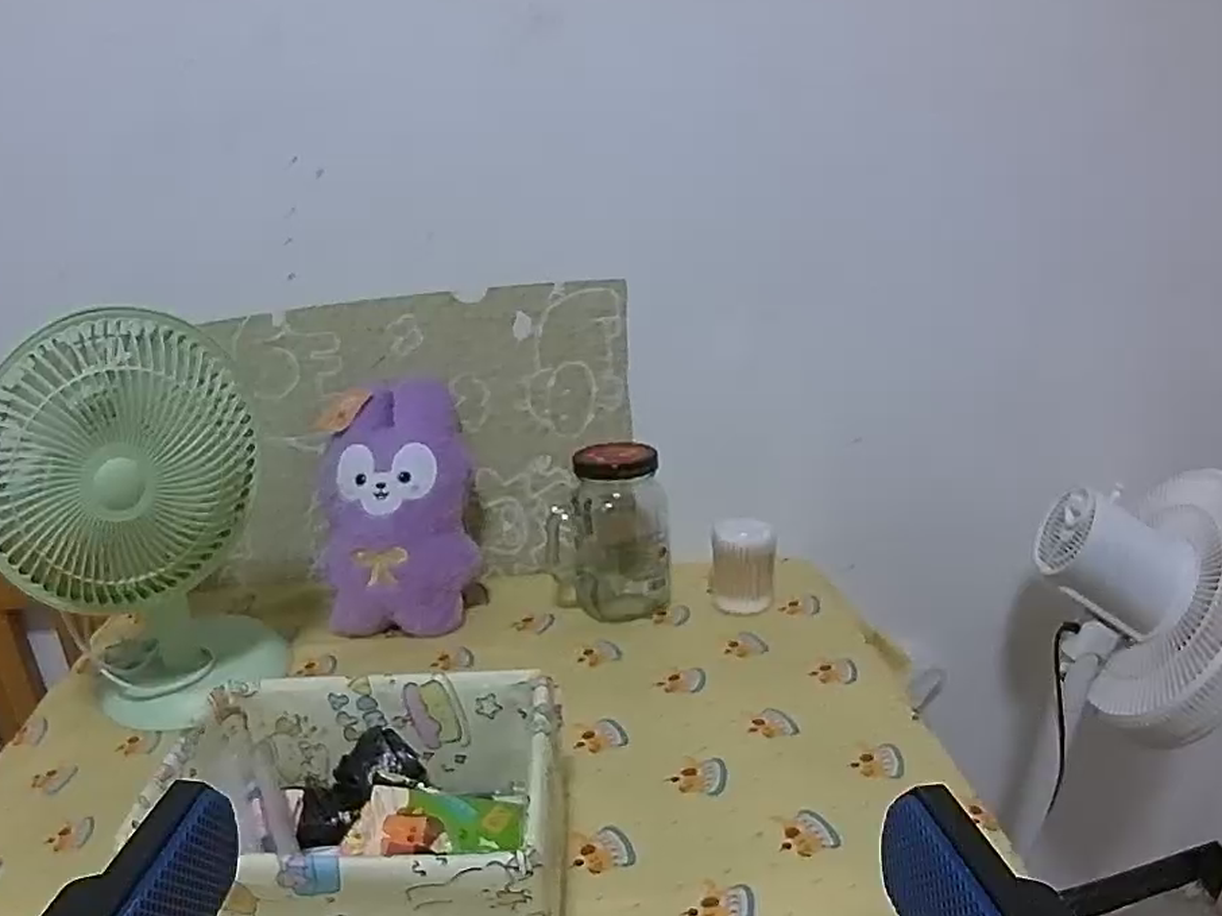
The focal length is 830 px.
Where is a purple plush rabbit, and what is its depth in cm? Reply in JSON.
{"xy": [402, 557], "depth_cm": 68.9}
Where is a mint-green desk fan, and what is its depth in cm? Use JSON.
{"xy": [109, 443], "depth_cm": 47.7}
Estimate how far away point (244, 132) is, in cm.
64.8
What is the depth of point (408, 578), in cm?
69.2
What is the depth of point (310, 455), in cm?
76.7
